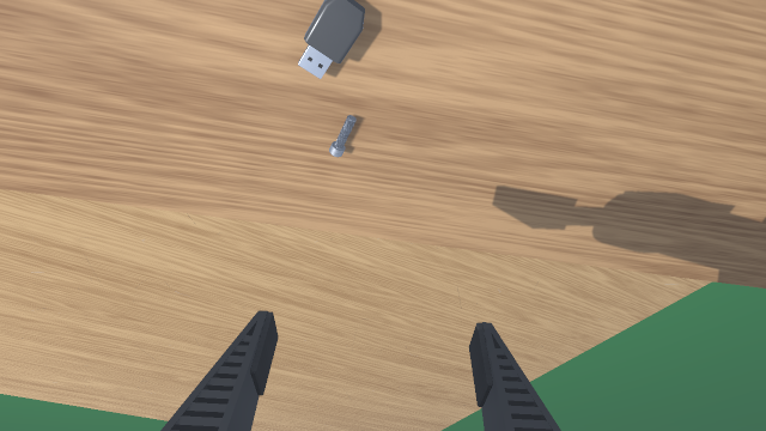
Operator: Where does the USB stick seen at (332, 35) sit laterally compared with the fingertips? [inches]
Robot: 0.9 in left, roughly.
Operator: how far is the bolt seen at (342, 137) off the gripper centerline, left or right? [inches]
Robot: Roughly 0.8 in left for the bolt seen at (342, 137).
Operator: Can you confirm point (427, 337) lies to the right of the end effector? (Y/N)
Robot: Y
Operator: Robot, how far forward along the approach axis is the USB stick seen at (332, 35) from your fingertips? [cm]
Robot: Roughly 10.1 cm ahead of the tips.
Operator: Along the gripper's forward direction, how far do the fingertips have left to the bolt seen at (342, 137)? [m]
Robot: 0.108 m more.
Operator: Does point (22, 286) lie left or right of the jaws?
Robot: Going by the photo, left.
